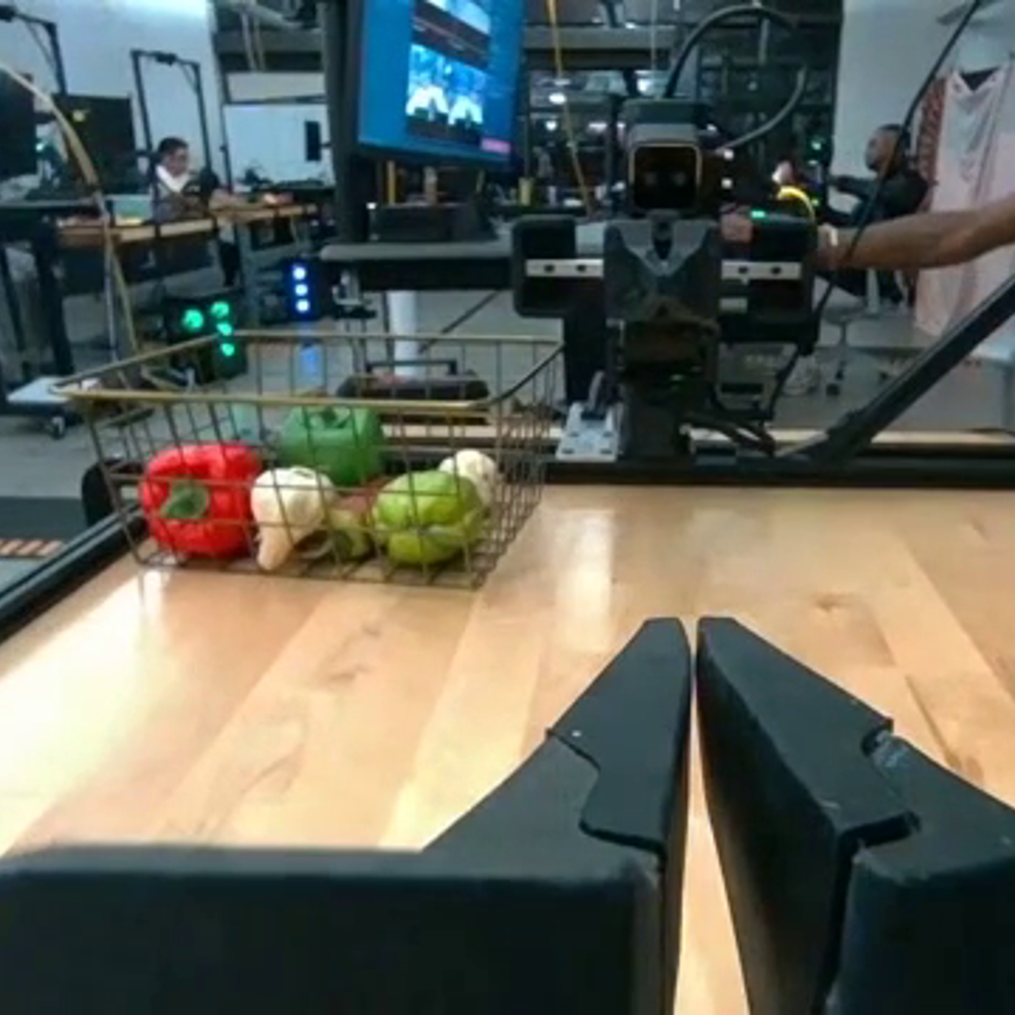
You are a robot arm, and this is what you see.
**Question:** If the red pepper at column 201, row 475 were slid straight up to the top edge of the photo, would it still be in the right half?
A. yes
B. no
**Answer:** B

**Question:** With x increasing rightward, is the step dx from the image centre to the red pepper at column 201, row 475 positive?
A. no
B. yes
**Answer:** A

